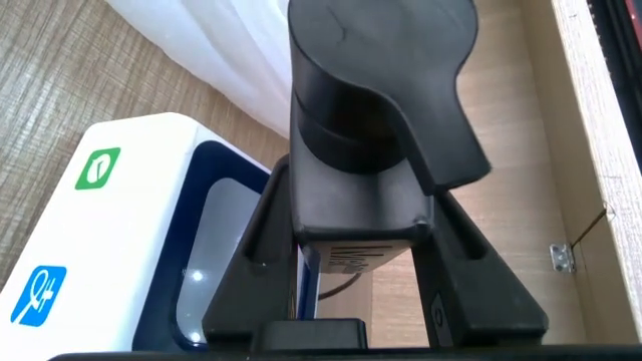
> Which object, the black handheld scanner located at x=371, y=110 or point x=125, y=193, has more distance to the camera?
Point x=125, y=193.
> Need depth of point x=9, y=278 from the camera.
Approx. 113 mm.
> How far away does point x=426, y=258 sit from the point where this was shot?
Approx. 90 mm.
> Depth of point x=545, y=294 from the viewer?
Approx. 342 mm.
